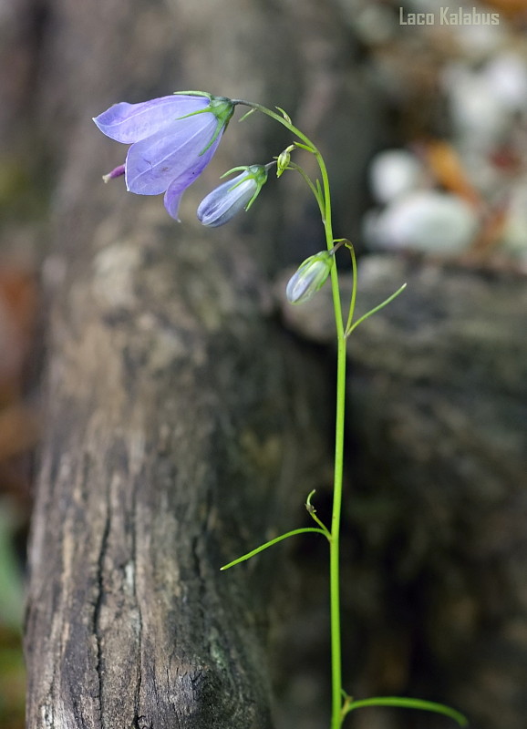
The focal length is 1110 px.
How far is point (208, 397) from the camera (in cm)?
21.8
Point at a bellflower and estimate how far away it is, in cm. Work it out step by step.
Location: (166, 140)
Endpoints: (106, 175), (233, 104)
Apparent size = sqrt((233 - 106)^2 + (175 - 104)^2) = 145 px
Actual size ≈ 2.0 cm
Depth = focal length * actual size / apparent size = 1110 * 2.0 / 145 = 15.3 cm
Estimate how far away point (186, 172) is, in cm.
15.8
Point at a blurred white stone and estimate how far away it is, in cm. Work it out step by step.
Location: (424, 223)
Endpoints: (364, 225), (478, 222)
Apparent size = sqrt((478 - 364)^2 + (225 - 222)^2) = 114 px
Actual size ≈ 2.9 cm
Depth = focal length * actual size / apparent size = 1110 * 2.9 / 114 = 28.2 cm
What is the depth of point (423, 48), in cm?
37.2
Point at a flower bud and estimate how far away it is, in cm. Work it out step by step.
Location: (232, 196)
Endpoints: (201, 222), (266, 167)
Apparent size = sqrt((266 - 201)^2 + (222 - 167)^2) = 85 px
Actual size ≈ 1.2 cm
Depth = focal length * actual size / apparent size = 1110 * 1.2 / 85 = 15.7 cm
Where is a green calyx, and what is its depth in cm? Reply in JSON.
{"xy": [214, 108], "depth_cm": 15.5}
